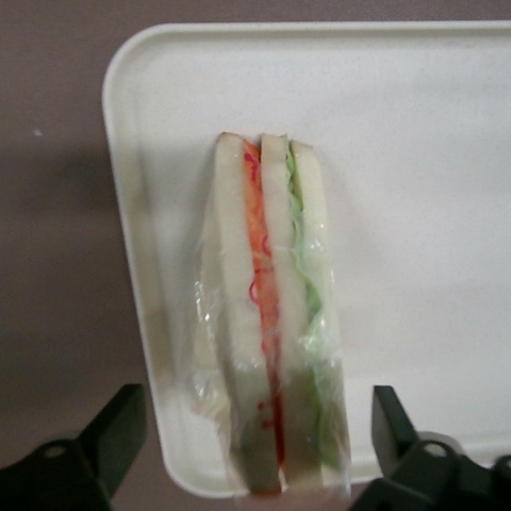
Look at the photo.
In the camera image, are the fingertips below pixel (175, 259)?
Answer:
Yes
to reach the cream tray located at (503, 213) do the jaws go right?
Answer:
Yes
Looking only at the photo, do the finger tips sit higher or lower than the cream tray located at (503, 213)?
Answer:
Lower
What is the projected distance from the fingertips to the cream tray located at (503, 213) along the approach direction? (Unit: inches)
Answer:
3.0 inches
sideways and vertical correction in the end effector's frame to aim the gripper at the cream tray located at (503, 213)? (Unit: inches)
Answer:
Right: 5.1 inches, then up: 2.6 inches
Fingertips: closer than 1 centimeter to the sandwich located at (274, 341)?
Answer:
No
